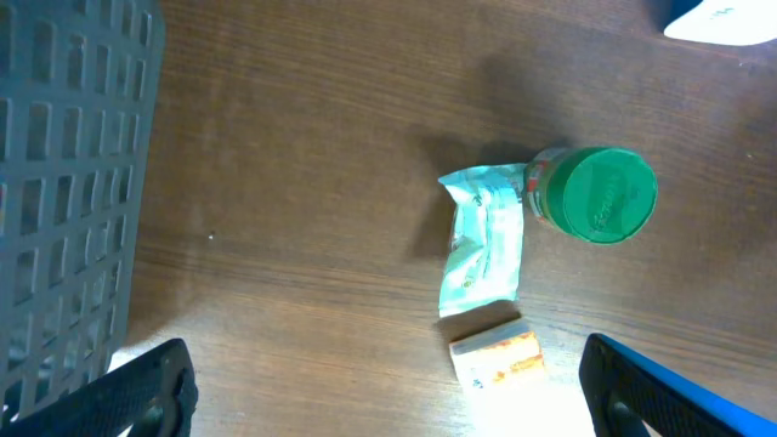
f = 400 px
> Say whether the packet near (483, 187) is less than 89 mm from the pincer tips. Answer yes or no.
No.
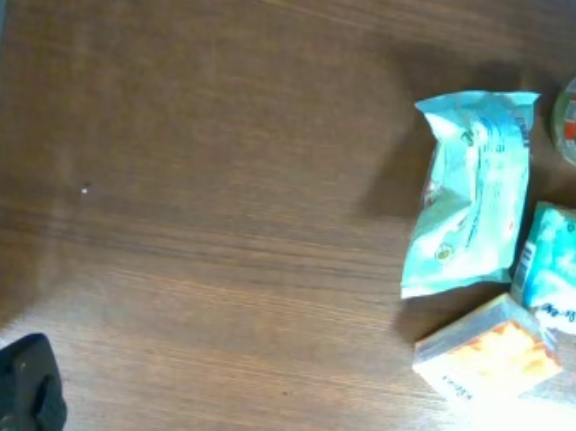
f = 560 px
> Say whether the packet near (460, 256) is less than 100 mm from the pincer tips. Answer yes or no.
No.
